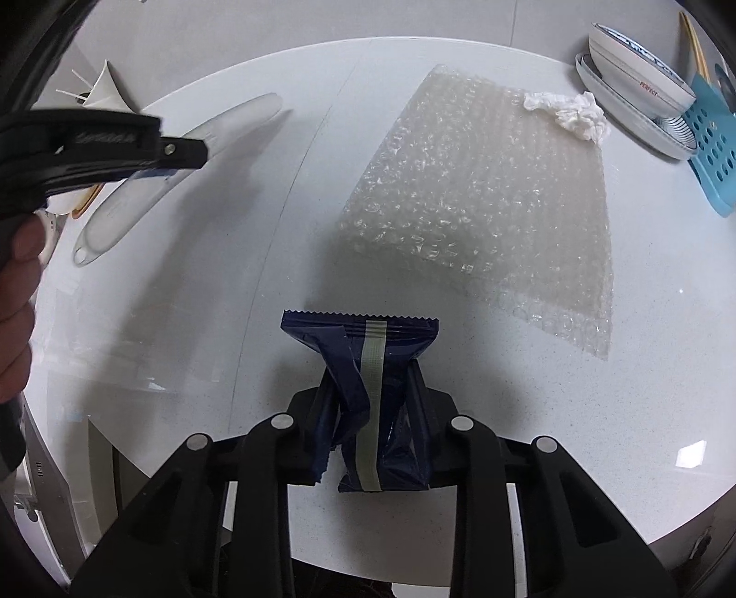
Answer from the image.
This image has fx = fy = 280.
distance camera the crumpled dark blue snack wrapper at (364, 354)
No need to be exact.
10 centimetres
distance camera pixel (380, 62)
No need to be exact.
24 centimetres
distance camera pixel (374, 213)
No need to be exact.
17 centimetres
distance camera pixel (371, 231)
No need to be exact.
16 centimetres
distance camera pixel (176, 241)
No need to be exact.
19 centimetres
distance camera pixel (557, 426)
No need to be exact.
12 centimetres
